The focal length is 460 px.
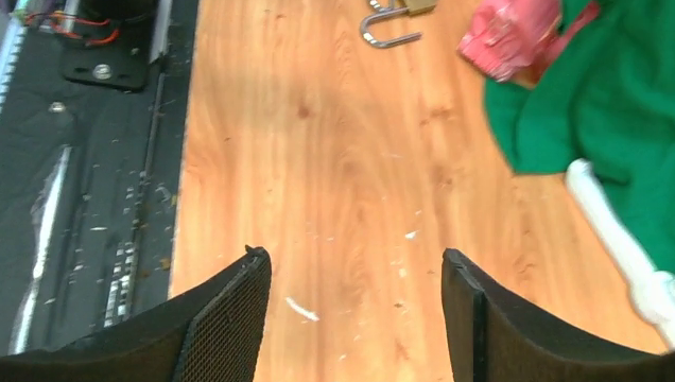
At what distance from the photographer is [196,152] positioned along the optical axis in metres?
0.45

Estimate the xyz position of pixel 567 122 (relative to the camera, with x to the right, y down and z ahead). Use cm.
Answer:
(28.3, -8.4, 54.0)

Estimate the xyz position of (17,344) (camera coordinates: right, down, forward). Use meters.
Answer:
(-0.229, 0.111, 0.344)

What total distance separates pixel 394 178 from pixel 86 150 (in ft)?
0.95

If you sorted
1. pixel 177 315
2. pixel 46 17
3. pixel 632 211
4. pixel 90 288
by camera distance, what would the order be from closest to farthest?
pixel 177 315 → pixel 90 288 → pixel 46 17 → pixel 632 211

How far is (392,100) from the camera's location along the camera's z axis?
0.54 metres

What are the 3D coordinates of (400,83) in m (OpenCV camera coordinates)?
(0.078, -0.130, 0.550)

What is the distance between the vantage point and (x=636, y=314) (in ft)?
1.65

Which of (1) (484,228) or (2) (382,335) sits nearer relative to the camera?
(2) (382,335)

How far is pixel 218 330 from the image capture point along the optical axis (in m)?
0.10

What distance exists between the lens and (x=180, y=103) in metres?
0.47

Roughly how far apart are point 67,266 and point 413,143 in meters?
0.35

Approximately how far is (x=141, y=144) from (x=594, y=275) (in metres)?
0.51

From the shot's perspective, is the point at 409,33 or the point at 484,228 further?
the point at 409,33

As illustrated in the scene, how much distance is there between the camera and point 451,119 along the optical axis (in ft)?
1.80

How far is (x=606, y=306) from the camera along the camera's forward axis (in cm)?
49.7

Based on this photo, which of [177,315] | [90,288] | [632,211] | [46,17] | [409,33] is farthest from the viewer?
[409,33]

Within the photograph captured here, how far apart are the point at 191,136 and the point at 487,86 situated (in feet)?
1.21

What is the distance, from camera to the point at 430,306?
17.39 inches

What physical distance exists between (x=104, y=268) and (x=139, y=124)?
13.8cm

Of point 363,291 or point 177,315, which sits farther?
point 363,291

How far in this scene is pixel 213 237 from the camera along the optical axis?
0.42 m

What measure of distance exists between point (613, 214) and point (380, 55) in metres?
0.35
